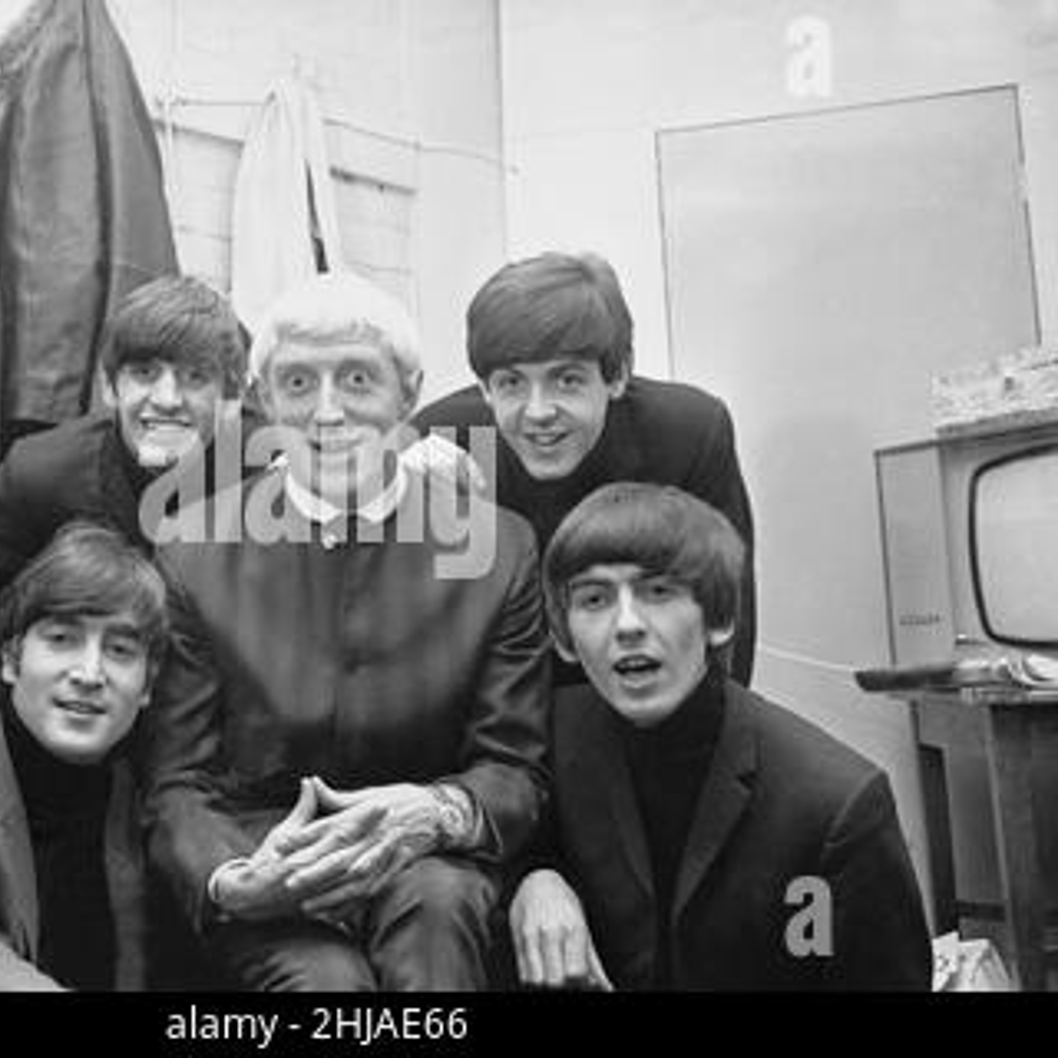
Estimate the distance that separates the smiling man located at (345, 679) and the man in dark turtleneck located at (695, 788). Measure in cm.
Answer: 52 cm
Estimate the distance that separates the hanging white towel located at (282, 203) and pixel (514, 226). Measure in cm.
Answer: 35 cm
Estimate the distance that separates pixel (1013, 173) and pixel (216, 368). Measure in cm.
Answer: 121 cm
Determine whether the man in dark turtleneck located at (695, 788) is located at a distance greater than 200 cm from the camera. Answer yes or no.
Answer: yes
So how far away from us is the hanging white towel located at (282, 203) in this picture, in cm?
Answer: 348 cm
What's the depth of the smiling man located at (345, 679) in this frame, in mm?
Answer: 3260 mm
